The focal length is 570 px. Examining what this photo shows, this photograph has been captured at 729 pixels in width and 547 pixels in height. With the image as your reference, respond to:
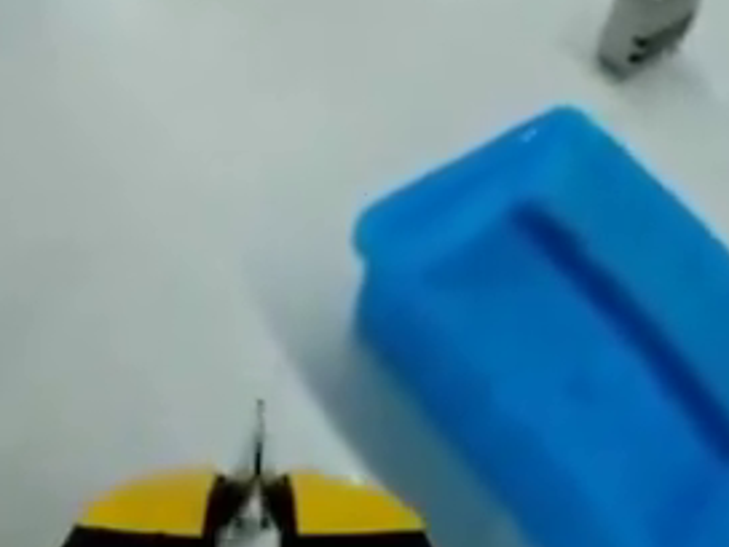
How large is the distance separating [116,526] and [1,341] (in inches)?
5.48

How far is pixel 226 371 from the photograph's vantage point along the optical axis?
0.191 meters

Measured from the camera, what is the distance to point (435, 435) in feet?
0.627

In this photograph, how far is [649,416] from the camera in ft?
0.673

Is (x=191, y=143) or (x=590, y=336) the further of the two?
(x=191, y=143)

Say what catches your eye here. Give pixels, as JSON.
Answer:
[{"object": "tweezers", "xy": [253, 451]}]

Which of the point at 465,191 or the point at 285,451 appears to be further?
the point at 465,191

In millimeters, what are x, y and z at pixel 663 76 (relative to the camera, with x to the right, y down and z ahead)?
(228, -132, 360)

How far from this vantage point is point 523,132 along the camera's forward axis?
20.6 centimetres

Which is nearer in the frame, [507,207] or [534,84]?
[507,207]

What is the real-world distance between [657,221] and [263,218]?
0.163m

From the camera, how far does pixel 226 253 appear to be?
0.714ft

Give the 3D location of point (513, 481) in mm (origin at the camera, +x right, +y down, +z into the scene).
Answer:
(48, 65, 167)

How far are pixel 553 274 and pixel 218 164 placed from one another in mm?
155

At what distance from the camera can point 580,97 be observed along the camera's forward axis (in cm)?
32.1

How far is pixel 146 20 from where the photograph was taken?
11.86 inches

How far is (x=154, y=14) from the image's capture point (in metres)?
0.307

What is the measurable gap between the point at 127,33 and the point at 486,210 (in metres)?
0.229
